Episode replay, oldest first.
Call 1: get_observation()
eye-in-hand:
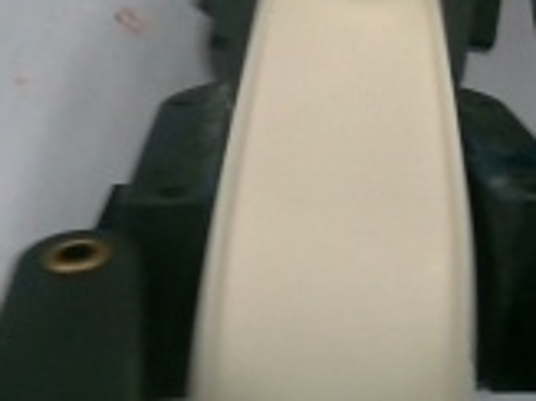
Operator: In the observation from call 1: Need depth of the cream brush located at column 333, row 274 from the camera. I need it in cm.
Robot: 7.3
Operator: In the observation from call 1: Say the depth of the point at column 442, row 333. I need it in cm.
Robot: 7.0
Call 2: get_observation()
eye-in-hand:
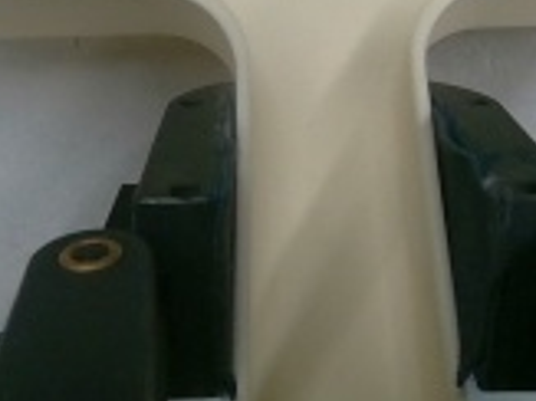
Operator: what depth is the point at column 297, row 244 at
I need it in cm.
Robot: 10.3
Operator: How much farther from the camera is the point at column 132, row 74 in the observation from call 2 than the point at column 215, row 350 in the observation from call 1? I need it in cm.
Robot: 6.0
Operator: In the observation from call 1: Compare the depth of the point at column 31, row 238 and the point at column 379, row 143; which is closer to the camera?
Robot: point at column 379, row 143
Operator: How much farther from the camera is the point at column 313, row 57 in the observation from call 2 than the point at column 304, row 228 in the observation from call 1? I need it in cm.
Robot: 3.4
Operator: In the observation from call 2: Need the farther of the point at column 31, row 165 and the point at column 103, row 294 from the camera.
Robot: point at column 31, row 165
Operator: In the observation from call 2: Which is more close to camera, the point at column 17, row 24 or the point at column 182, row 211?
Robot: point at column 182, row 211
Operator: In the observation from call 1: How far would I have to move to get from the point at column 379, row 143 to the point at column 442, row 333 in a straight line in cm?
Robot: 2.4
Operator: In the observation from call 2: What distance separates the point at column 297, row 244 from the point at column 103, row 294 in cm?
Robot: 4.0
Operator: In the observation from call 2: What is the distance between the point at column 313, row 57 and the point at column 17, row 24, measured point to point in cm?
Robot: 4.4
